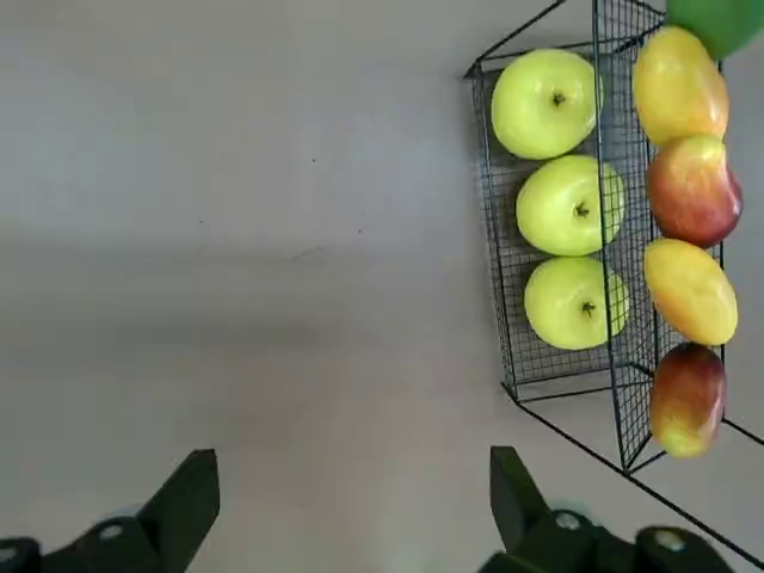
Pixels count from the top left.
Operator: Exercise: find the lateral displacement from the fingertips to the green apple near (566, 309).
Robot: My estimate is 20.6 cm to the right.
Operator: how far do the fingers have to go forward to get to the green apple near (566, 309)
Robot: It's 34.9 cm.
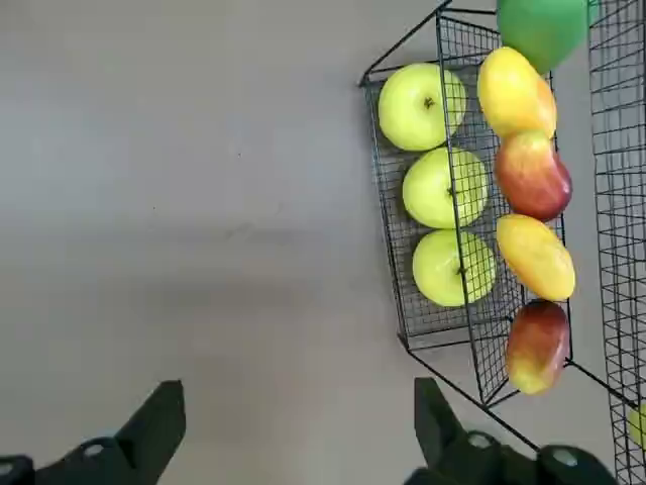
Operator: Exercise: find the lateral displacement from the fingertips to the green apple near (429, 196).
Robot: My estimate is 14.2 cm to the right.
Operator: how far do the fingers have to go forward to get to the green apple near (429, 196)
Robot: It's 35.7 cm.
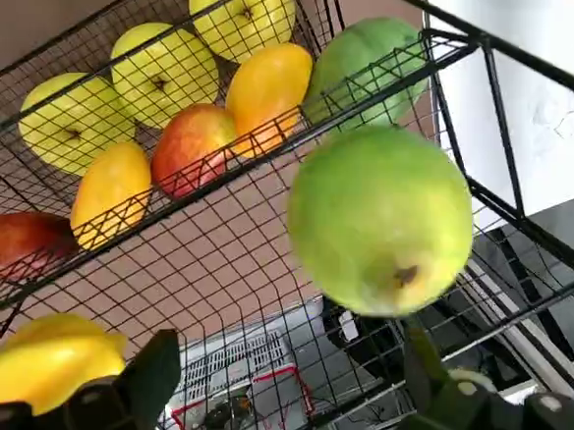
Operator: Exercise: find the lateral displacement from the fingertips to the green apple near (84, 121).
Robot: My estimate is 23.2 cm to the left.
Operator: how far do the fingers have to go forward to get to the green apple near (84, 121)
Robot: It's 24.7 cm.
